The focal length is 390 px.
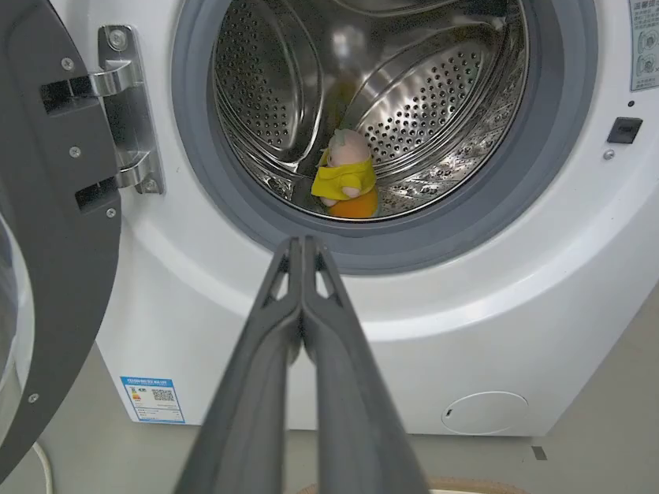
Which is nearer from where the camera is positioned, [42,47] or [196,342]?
[42,47]

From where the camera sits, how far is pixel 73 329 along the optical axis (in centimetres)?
32.6

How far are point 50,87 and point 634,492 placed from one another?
82.8cm

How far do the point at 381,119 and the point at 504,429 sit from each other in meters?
0.505

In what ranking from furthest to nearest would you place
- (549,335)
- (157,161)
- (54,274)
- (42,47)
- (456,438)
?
(456,438), (549,335), (157,161), (54,274), (42,47)

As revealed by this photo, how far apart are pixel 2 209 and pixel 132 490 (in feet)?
1.450

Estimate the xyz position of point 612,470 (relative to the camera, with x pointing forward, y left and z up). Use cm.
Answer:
(56.3, -41.6, -33.0)

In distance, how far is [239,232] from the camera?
1.321ft

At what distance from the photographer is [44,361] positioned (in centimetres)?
30.4

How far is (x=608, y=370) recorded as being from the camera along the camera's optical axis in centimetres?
68.5

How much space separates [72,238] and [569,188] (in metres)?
0.439

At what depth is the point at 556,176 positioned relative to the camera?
0.369 meters

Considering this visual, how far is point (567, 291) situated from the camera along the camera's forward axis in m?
0.412

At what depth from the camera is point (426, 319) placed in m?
0.448

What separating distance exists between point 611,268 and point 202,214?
417mm

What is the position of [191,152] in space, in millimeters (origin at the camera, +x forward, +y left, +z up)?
(355, 128, 87)

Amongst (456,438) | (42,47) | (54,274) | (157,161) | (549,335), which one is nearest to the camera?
(42,47)

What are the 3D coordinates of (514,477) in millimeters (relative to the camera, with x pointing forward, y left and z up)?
(551, -265, -331)

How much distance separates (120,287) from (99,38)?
0.816 feet

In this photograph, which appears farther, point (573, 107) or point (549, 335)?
point (549, 335)

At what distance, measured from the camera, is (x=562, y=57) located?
311mm

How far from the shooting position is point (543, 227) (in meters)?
0.392
